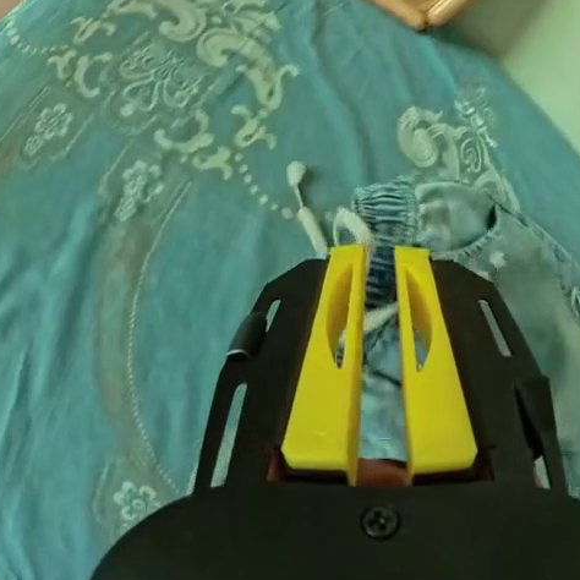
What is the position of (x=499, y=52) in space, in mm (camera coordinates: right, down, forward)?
(407, -497, 510)

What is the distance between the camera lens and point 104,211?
29.3 cm

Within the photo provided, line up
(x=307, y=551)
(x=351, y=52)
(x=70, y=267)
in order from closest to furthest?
(x=307, y=551), (x=70, y=267), (x=351, y=52)

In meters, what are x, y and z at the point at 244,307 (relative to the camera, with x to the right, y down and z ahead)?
(-0.042, 0.016, 0.319)

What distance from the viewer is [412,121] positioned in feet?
1.37

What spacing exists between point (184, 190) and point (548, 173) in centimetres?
63.5

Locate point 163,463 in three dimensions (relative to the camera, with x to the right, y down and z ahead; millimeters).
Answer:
(-115, 146, 274)

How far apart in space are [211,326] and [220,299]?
0.03m

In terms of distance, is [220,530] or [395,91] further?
[395,91]

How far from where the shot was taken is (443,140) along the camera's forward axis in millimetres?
431

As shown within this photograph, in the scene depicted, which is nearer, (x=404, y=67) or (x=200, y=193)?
(x=200, y=193)

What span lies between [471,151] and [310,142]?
269 millimetres

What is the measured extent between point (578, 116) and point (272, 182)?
725 millimetres

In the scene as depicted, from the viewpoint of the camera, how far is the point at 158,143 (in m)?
0.32

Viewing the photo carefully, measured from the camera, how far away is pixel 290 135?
14.18 inches

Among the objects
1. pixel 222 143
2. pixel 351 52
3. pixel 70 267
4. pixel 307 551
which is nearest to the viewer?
pixel 307 551

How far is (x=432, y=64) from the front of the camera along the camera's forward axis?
451 mm

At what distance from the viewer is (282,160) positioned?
1.154 ft

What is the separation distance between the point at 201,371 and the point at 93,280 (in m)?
0.12

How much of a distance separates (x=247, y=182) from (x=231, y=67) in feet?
0.49

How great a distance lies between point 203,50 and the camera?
1.126 feet

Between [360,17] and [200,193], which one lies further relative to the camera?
[360,17]

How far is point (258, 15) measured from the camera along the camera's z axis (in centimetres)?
37.1
